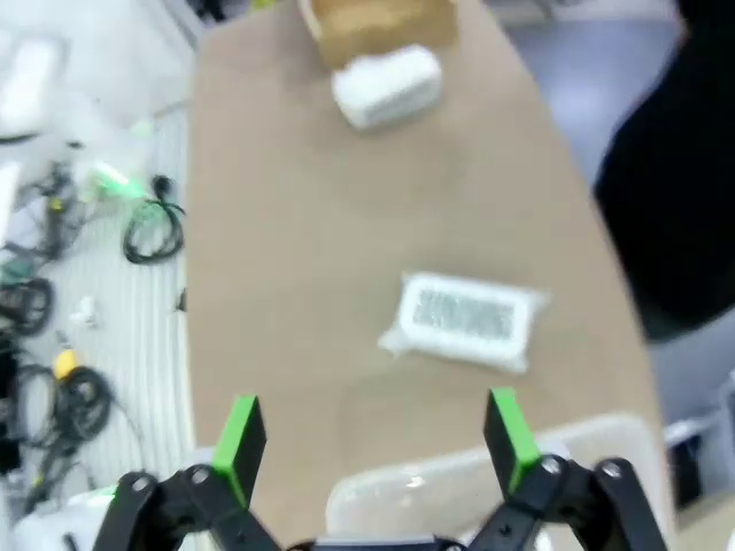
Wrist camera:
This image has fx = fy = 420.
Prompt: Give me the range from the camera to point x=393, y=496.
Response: approximately 0.44m

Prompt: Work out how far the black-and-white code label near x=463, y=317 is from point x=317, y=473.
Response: approximately 0.25m

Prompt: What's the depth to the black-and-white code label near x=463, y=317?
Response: approximately 0.44m

